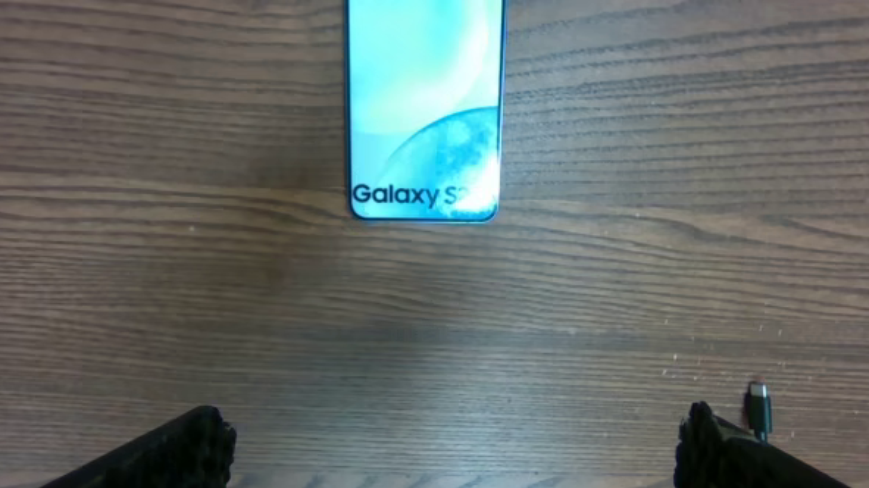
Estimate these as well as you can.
<question>How far apart sideways are the gripper tips and the phone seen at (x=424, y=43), and in what direction?</question>
<answer>left 0.016 metres</answer>
<question>Looking down the gripper's axis, how far ahead of the tips is the phone?
(A) 0.377 metres (B) 0.175 metres</question>
<answer>(B)</answer>
<question>Give the vertical distance between the gripper's pointing direction and the phone in the hand-mounted camera view.
(A) down 0.067 metres (B) up 0.067 metres</question>
<answer>(B)</answer>
